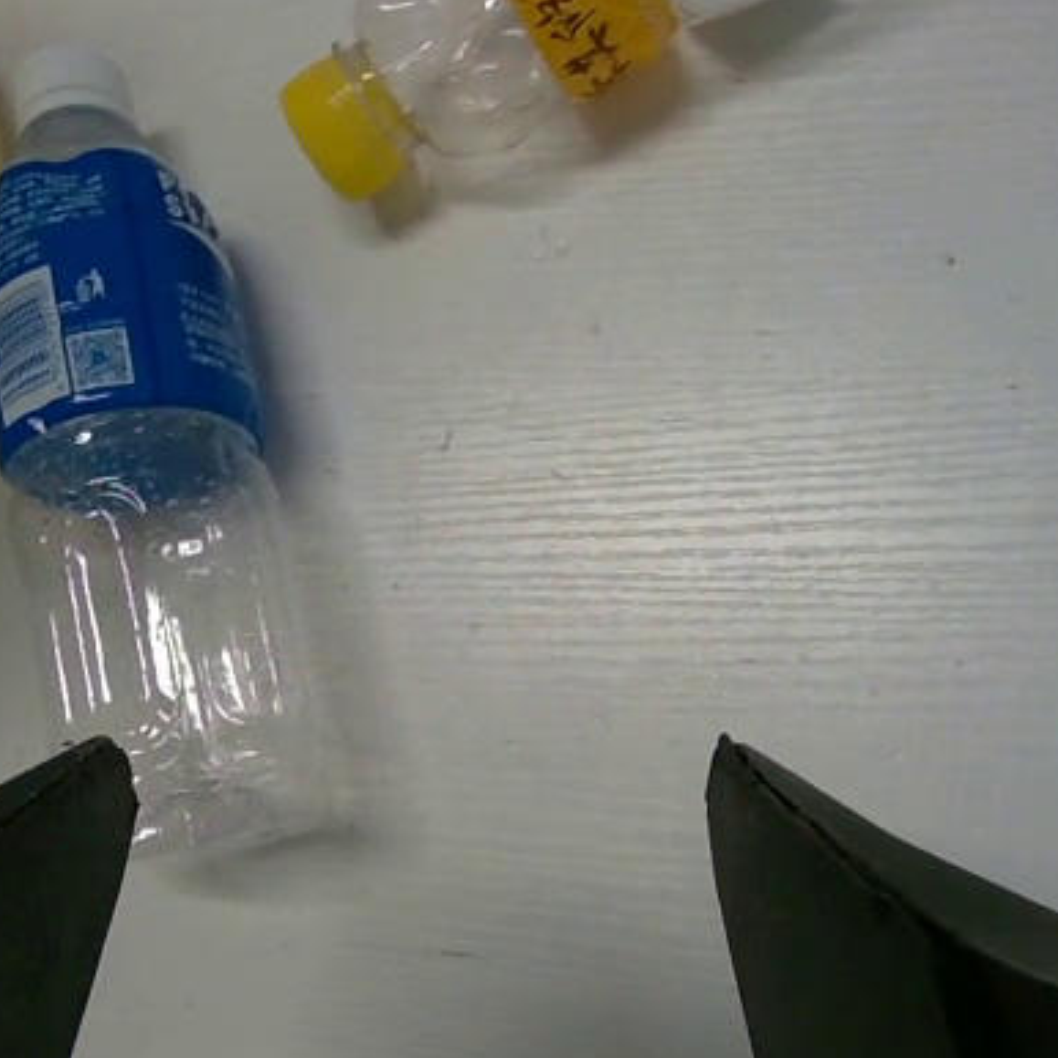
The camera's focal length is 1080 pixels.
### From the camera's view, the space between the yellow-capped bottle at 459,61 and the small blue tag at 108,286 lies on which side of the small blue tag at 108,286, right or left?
right

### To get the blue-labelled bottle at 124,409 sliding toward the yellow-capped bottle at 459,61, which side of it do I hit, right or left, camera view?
left

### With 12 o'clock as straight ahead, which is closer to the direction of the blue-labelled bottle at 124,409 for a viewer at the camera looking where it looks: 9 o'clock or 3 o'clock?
9 o'clock

